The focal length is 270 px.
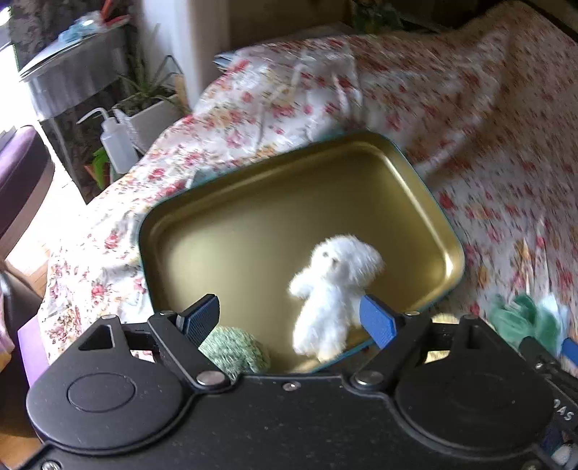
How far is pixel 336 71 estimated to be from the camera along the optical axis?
12.01 inches

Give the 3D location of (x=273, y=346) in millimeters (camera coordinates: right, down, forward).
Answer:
(-16, 99, 227)

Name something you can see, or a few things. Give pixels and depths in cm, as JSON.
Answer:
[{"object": "gold tin tray", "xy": [412, 176], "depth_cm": 28.3}, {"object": "green pompom", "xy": [234, 348], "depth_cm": 18.5}, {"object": "white plush toy", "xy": [335, 289], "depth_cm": 22.6}]

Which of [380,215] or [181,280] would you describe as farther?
[380,215]

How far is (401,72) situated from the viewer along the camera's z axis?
1.114 feet

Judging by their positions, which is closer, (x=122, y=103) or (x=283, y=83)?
(x=283, y=83)

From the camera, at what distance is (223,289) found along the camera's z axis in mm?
250

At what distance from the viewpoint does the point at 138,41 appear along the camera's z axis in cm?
52.2

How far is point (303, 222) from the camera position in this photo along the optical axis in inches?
11.09

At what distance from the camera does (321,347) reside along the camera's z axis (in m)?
0.216

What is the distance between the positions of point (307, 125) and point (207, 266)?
7.67 inches

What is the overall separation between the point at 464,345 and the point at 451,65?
613 mm

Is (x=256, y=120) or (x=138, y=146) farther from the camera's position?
(x=138, y=146)

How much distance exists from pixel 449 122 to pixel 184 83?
47.3 centimetres

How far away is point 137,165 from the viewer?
38.3 centimetres

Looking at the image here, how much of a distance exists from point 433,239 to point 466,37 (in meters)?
0.714

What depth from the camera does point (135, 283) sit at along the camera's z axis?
25.0 cm

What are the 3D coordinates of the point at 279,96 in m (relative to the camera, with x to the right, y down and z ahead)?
(-0.015, -0.170, 0.298)
